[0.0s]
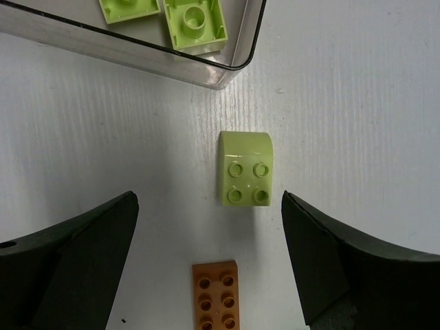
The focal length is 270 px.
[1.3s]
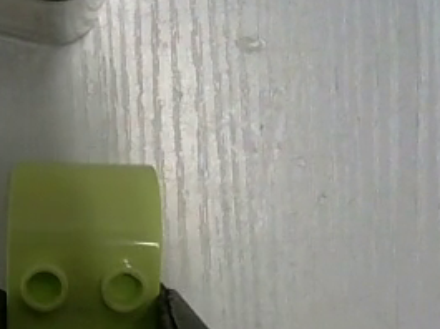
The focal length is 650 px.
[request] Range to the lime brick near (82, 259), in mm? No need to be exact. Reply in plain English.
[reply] Somewhere near 127 mm.
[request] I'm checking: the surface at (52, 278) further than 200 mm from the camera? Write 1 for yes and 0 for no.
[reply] 0
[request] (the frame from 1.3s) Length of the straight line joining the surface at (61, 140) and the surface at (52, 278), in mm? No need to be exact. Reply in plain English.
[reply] About 34 mm.
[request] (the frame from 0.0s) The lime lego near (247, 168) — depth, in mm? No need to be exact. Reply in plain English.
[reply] About 168 mm.
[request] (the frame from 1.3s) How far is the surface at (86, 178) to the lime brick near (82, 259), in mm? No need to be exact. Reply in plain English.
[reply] Somewhere around 17 mm.
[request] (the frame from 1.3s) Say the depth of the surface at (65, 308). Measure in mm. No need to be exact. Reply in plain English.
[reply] The depth is 126 mm.
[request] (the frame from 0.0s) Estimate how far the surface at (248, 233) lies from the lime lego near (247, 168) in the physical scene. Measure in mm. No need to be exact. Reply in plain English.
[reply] roughly 54 mm
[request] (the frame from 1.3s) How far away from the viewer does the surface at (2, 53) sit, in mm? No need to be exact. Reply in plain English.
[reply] Maybe 140 mm.
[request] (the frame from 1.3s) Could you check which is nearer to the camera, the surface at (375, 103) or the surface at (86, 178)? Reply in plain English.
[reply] The surface at (86, 178) is the nearer one.
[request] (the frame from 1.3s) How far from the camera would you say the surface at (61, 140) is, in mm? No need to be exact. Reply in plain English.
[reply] It's roughly 145 mm from the lens.
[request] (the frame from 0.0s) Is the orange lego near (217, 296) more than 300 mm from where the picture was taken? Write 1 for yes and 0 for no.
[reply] 0
